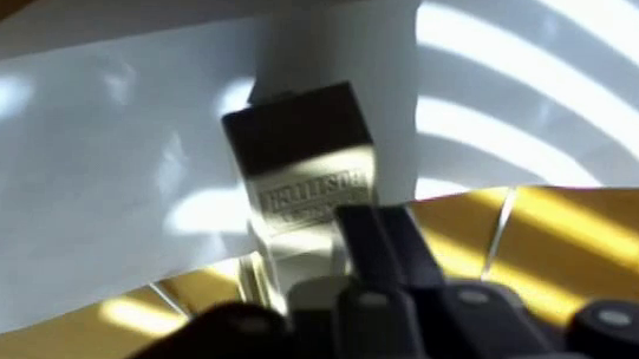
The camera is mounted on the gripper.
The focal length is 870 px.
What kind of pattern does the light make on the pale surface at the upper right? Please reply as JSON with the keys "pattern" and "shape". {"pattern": "stripes", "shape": "curved"}
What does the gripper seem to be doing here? It seems to be reaching for or handling the metal object in front of it.
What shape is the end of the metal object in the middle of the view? It is a blocky, roughly rectangular shape.
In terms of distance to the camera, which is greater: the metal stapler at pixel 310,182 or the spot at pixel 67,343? I think the spot at pixel 67,343.
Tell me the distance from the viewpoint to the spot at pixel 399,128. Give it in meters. Estimated at 0.254m.
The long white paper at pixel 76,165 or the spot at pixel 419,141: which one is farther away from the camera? The spot at pixel 419,141 is further.
